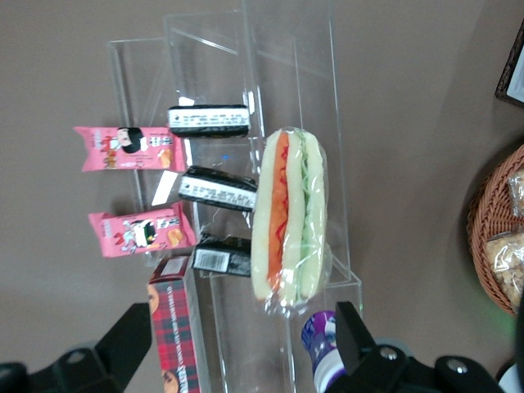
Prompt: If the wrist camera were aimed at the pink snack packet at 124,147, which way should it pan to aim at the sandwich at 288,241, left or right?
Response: right

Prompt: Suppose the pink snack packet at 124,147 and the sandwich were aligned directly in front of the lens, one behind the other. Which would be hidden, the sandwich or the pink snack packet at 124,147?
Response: the pink snack packet

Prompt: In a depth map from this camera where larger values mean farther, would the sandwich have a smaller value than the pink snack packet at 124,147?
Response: yes

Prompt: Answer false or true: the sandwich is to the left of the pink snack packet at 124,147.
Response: false

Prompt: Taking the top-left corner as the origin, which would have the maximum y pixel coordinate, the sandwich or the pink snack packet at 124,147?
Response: the sandwich

